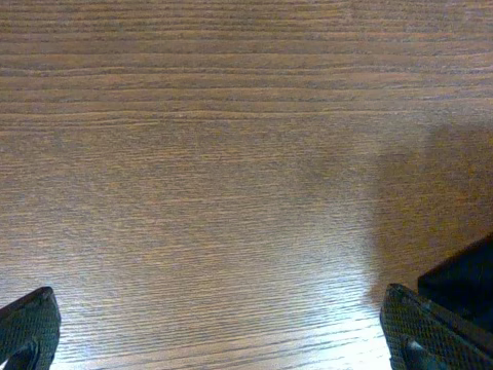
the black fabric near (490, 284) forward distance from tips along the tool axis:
0.108m.
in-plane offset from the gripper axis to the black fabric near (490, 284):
Right 0.189m, then down 0.092m.
